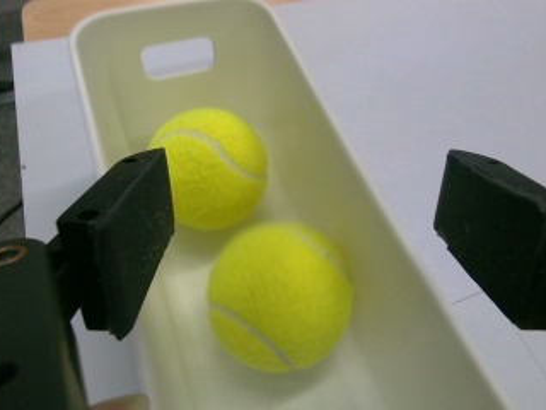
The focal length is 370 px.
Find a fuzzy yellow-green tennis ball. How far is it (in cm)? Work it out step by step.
Position in the image: (280, 286)
Edge pixels: (280, 224), (280, 371)
Apparent size = 371 - 224 = 147 px
Real size ~ 6.5 cm
Depth = focal length * real size / apparent size = 370 * 6.5 / 147 = 16.4 cm
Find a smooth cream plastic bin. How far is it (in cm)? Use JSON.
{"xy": [319, 197], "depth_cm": 19.1}
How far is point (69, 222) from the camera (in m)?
0.068
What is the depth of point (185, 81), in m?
0.223
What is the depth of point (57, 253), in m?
0.072
